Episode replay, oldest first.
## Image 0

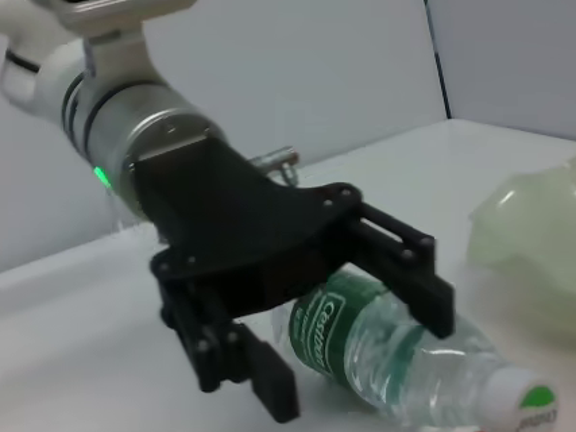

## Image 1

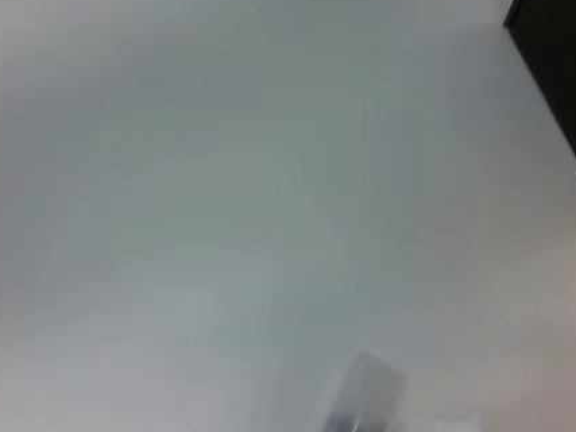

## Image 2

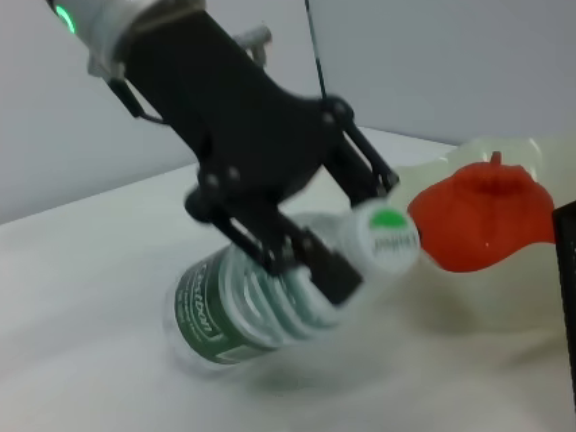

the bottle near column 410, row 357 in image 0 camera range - 391 millimeters
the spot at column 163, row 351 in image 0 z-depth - 573 millimeters
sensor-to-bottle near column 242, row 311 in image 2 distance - 384 millimeters
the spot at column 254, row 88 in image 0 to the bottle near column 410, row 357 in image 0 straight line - 549 millimeters
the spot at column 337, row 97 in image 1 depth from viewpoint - 255 millimeters
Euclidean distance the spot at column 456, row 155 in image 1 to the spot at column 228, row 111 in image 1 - 71 millimeters
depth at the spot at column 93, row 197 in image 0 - 864 millimeters
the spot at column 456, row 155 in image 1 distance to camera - 249 millimeters
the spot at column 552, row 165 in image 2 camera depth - 560 millimeters
